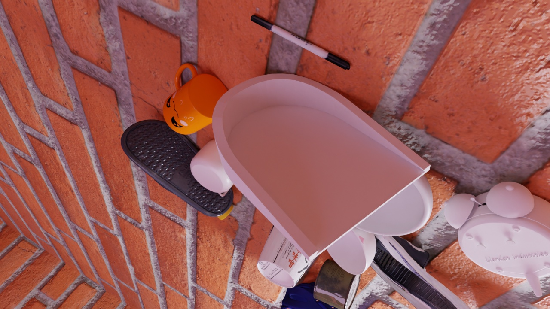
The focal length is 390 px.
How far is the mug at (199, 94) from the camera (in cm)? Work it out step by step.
Edge pixels: (207, 73), (178, 133)
Actual size across the view ≈ 11.4 cm
Apparent size = √((207 - 178)² + (133 - 73)²) = 67 px
Distance = focal length · actual size / apparent size = 390 · 11.4 / 67 = 66.4 cm
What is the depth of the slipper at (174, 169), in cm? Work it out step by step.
Edge pixels: (131, 125), (230, 210)
Actual size across the view ≈ 28.0 cm
Apparent size = √((230 - 131)² + (210 - 125)²) = 130 px
Distance = focal length · actual size / apparent size = 390 · 28.0 / 130 = 84.0 cm
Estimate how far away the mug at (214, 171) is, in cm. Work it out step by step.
Edge pixels: (203, 146), (224, 196)
Actual size across the view ≈ 10.7 cm
Apparent size = √((224 - 203)² + (196 - 146)²) = 54 px
Distance = focal length · actual size / apparent size = 390 · 10.7 / 54 = 77.3 cm
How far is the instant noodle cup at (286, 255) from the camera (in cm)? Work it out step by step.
Edge pixels: (264, 246), (301, 278)
Actual size across the view ≈ 10.1 cm
Apparent size = √((301 - 264)² + (278 - 246)²) = 49 px
Distance = focal length · actual size / apparent size = 390 · 10.1 / 49 = 80.4 cm
